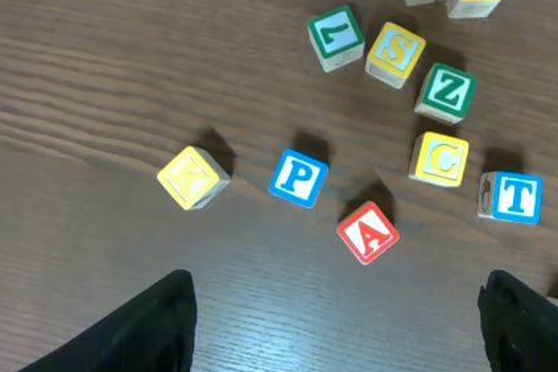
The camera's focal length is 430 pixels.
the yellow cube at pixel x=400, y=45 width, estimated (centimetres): 3.0
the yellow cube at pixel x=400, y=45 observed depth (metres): 0.283
